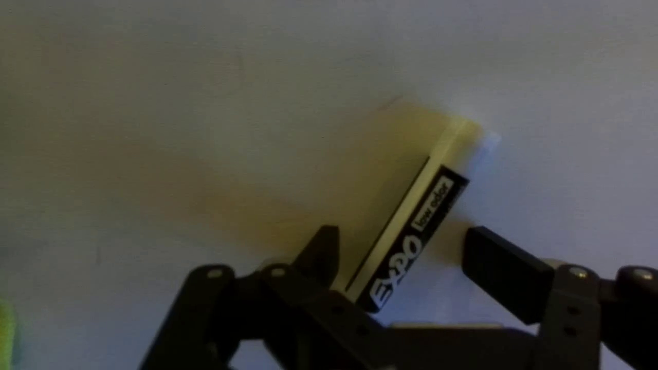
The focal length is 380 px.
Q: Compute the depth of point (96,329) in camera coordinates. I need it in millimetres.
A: approximately 173 millimetres
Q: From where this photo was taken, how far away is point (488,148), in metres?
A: approximately 0.140 metres
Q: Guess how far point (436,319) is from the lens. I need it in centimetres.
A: approximately 17.4 centimetres
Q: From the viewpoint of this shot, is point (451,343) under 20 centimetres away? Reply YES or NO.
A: YES
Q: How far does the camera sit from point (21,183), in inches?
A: approximately 6.1 inches
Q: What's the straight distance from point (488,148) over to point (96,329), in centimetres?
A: approximately 18.7 centimetres
